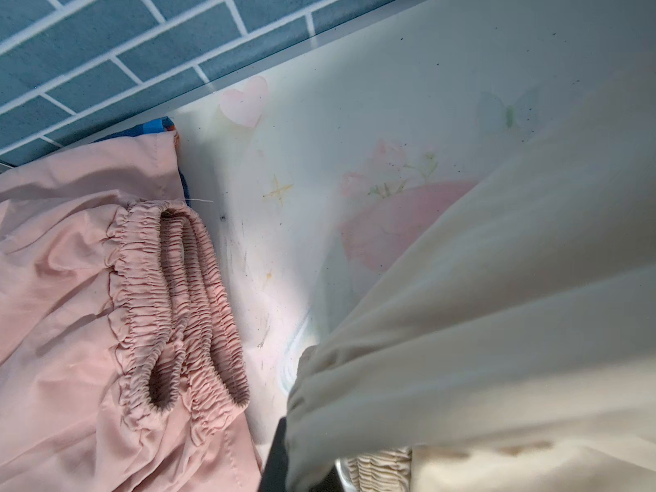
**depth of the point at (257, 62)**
Approximately 0.269 metres.

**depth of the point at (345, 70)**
Approximately 0.270 metres.

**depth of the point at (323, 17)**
Approximately 0.257 metres.

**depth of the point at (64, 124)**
Approximately 0.265 metres.

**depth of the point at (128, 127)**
Approximately 0.284 metres.

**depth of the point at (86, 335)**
Approximately 0.166 metres.

